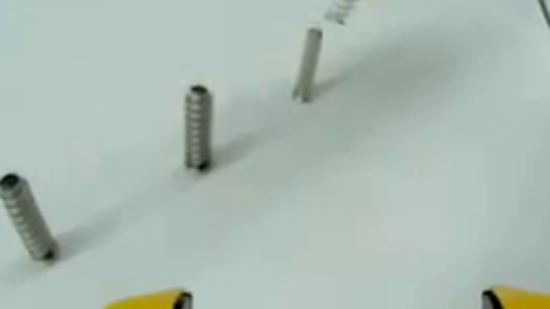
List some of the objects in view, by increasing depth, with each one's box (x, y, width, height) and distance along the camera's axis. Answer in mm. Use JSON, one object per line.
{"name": "metal spring", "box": [185, 86, 28, 85], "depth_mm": 219}
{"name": "metal spring", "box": [293, 28, 30, 76], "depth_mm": 318}

